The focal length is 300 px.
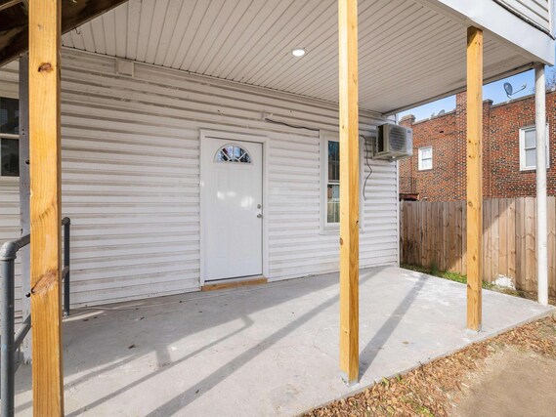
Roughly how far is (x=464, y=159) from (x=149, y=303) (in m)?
12.6

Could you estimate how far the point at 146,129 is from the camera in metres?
3.69

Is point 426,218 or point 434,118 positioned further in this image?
point 434,118

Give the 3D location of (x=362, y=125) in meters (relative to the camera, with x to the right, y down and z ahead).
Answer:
(1.57, -1.56, 5.64)

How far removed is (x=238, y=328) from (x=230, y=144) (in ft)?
8.35

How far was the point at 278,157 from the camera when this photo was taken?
4.68 metres

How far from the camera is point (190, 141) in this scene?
13.0 ft

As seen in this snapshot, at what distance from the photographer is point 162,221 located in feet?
12.5

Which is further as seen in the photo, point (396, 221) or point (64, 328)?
point (396, 221)

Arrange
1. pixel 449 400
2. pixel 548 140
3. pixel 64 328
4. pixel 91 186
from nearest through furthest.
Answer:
pixel 449 400 → pixel 64 328 → pixel 91 186 → pixel 548 140

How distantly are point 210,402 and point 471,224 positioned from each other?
2.65 metres

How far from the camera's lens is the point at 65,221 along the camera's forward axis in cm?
293

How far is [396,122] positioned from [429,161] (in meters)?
8.75

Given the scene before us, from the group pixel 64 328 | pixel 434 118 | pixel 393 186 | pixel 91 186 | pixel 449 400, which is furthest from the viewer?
pixel 434 118

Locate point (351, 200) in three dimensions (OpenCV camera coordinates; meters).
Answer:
(0.48, -0.05, 1.98)

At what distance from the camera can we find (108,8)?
2159 mm

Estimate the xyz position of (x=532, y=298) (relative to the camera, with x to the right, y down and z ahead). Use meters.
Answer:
(3.61, 1.28, 4.33)

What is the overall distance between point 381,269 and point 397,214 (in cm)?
122

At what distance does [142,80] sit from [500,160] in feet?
40.2

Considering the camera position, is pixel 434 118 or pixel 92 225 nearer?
pixel 92 225

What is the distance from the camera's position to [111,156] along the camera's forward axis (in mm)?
3508

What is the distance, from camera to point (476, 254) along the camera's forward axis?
2.82m

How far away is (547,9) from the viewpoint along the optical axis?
3797 millimetres
